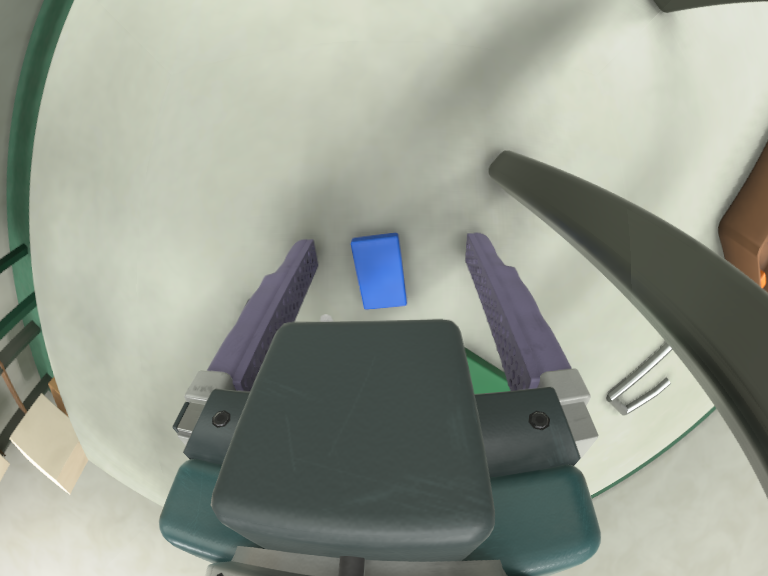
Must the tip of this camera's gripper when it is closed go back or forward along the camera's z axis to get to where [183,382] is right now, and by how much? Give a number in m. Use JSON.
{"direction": "forward", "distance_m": 0.081}

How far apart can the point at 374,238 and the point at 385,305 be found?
42mm

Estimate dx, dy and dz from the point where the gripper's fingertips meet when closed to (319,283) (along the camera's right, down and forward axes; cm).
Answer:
(-4.2, 1.8, 2.0)

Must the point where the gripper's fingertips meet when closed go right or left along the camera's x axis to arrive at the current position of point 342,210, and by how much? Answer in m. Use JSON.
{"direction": "left", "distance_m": 0.026}

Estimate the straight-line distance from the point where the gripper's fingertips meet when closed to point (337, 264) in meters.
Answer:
0.034

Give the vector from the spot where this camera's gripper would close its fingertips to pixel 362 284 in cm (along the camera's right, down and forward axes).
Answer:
(-1.6, 1.9, 1.0)

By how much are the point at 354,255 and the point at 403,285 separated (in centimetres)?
3.3

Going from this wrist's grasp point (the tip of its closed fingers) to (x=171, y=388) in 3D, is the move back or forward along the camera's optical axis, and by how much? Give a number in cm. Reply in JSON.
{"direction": "forward", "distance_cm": 8.8}

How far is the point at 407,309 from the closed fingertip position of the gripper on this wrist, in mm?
45

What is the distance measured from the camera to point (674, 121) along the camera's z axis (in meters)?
0.118

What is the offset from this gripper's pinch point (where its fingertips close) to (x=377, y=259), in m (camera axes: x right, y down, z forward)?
(-0.007, 0.005, 0.002)

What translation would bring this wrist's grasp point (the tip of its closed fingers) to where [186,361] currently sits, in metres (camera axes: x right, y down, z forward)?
(-0.175, 0.085, 0.065)

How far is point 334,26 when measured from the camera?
11.4 centimetres

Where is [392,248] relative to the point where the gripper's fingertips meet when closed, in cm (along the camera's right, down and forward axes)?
(0.1, 0.0, -0.2)

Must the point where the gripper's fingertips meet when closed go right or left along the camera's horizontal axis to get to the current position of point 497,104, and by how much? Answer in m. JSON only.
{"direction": "right", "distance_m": 0.053}

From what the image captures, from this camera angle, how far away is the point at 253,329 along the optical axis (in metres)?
0.101

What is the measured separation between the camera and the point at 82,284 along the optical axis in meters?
0.196

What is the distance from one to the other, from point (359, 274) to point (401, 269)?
23 millimetres

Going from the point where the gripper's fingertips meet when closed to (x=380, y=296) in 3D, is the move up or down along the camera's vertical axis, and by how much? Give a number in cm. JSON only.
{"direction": "down", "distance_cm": 2.6}

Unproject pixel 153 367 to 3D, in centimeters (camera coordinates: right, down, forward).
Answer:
(-22.3, 7.7, 24.2)
